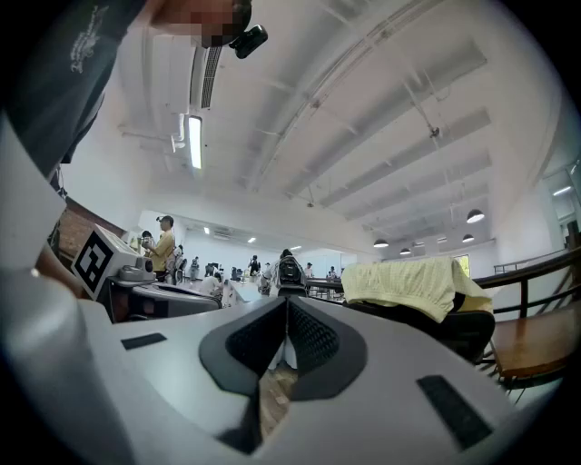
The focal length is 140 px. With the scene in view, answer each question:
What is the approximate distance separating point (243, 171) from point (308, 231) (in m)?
2.657

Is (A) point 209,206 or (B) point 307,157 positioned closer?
(B) point 307,157

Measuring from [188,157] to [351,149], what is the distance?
3706mm

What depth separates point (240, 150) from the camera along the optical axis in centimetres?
261.2

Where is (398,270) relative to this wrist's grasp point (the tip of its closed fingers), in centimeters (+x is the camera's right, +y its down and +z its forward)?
(24.2, 3.4, 14.3)

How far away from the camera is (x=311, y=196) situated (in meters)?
4.195

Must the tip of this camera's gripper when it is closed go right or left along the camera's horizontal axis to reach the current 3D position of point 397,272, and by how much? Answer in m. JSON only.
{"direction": "right", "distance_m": 0.238}

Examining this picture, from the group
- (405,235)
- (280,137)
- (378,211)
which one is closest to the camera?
(280,137)

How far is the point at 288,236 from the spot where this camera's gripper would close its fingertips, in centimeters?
420.4

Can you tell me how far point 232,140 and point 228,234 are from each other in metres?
3.551

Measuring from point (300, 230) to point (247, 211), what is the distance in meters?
1.774

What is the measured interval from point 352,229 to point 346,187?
1.978 meters

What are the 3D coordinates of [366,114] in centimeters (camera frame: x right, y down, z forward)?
(131.4, -202.3, 178.7)

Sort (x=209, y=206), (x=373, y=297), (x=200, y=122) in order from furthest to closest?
(x=209, y=206)
(x=200, y=122)
(x=373, y=297)

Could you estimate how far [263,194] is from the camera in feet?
13.592

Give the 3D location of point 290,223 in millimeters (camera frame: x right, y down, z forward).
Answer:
(-2, -216, 4334)

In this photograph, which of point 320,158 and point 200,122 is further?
point 320,158

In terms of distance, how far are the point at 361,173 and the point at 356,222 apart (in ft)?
7.862

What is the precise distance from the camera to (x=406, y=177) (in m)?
2.836

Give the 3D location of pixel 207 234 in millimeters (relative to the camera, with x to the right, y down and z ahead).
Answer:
(-3323, 164, 4960)

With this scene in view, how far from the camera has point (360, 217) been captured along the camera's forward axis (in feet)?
15.397

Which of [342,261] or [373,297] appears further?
[342,261]

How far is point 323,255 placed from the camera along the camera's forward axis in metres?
5.102

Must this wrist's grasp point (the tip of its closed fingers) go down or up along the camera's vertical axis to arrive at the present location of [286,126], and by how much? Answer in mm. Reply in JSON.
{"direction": "up", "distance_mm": 1900}

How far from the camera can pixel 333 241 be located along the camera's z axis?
475.6 centimetres

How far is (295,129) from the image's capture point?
208.0 cm

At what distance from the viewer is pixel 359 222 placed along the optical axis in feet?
16.789
